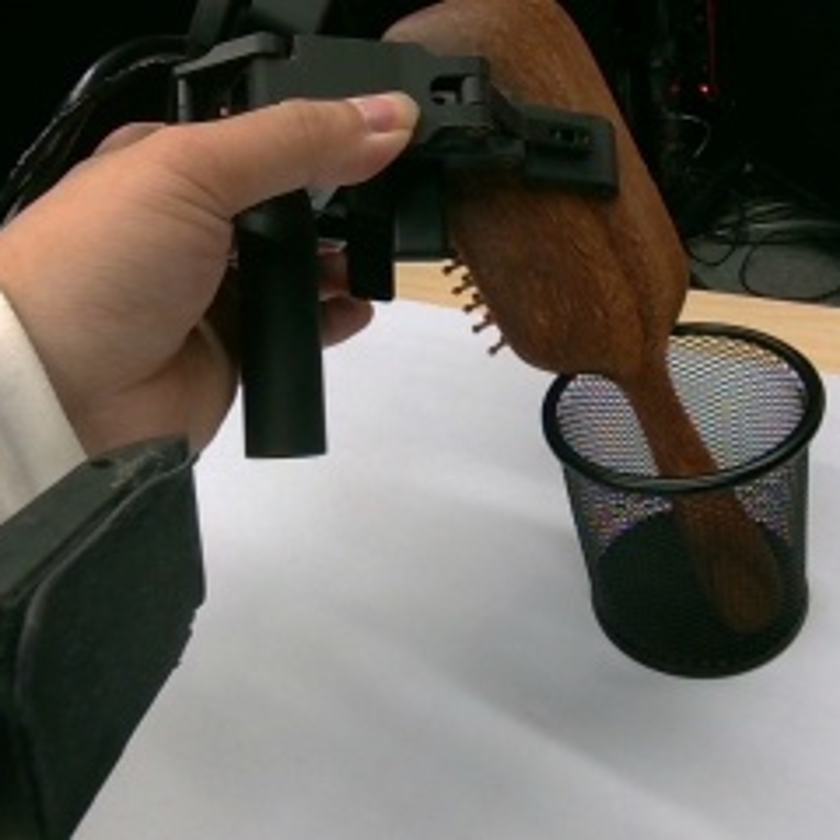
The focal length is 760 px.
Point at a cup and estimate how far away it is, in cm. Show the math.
Location: (750, 386)
Opposite edges: (572, 502), (806, 502)
Size in the image = 806 - 572 = 234 px
Real size ≈ 7.5 cm
Distance = focal length * real size / size in the image = 760 * 7.5 / 234 = 24.4 cm
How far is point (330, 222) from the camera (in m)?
0.263
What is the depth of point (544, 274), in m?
0.242
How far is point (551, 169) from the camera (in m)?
0.232
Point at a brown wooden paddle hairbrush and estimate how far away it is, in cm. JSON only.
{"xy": [575, 257], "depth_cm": 24.2}
